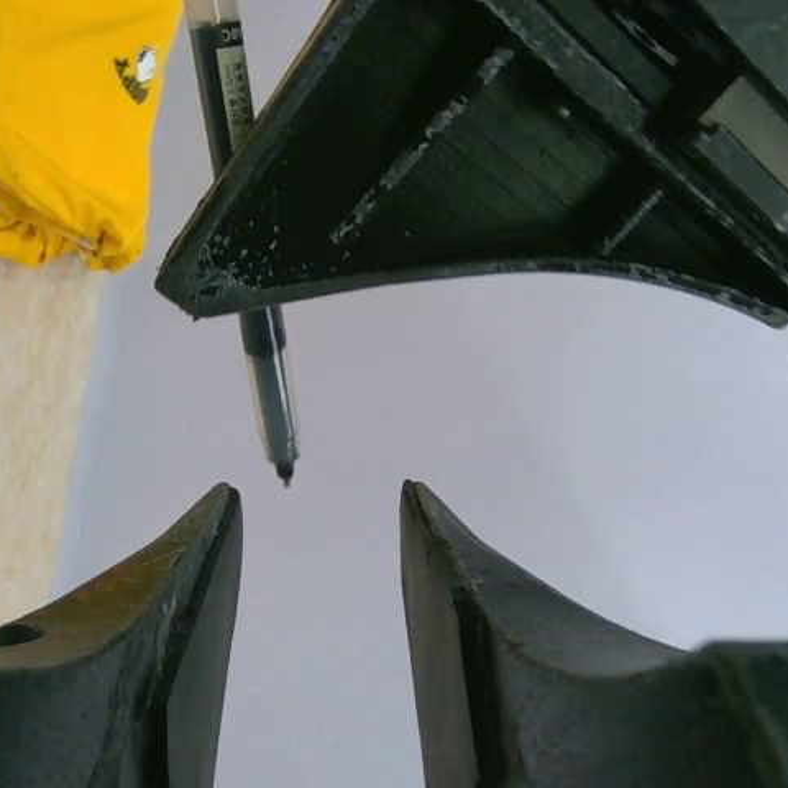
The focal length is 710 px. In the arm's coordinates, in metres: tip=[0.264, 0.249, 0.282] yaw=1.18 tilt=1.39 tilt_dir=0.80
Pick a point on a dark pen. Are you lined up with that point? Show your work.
Dark pen: at (225, 122)
Where the gripper would land if lowered straight down: left of the picture
Offset right in the picture ≈ 0.060 m
Offset up in the picture ≈ 0.036 m
Picture right, in the arm's axes = (cos(yaw), sin(yaw)) = (cos(1.18), sin(1.18)) = (0.381, 0.925)
Picture up, in the arm's axes = (-sin(yaw), cos(yaw)) = (-0.925, 0.381)
Move = offset right × picture right + offset up × picture up = 0.060 × (0.381, 0.925) + 0.036 × (-0.925, 0.381) = (-0.010, 0.069) m
New position = tip + move = (0.264, 0.249) + (-0.010, 0.069) = (0.254, 0.318) m
Length of the move = √((-0.010)² + 0.069²) = 0.070 m
Lined up (within 0.02 m)? 0.070 ≥ 0.02, so no
